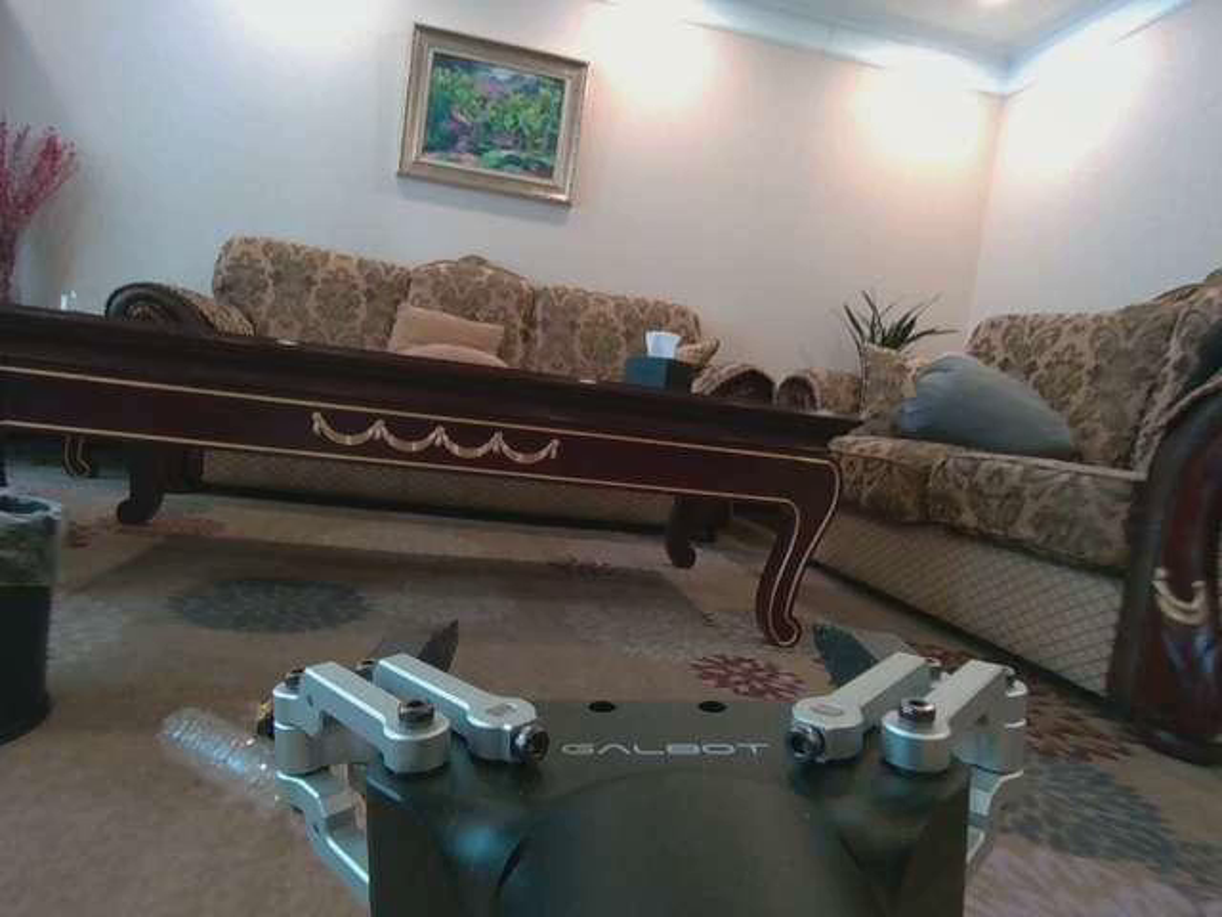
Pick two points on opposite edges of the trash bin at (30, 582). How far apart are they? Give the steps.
Physical size ≈ 28.9 cm
Edge pixels: (30, 497), (30, 730)
Size in the image = 730 − 497 = 233 px
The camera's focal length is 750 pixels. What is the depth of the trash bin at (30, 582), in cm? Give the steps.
Distance = focal length × physical size ÷ size in the image = 750 × 28.9 ÷ 233 = 93.0 cm
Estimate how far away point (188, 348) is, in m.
1.293
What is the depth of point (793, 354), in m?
3.830
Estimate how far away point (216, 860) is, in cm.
70.6
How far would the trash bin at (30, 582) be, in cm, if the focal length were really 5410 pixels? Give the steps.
Distance = focal length × physical size ÷ size in the image = 5410 × 28.9 ÷ 233 = 671.0 cm
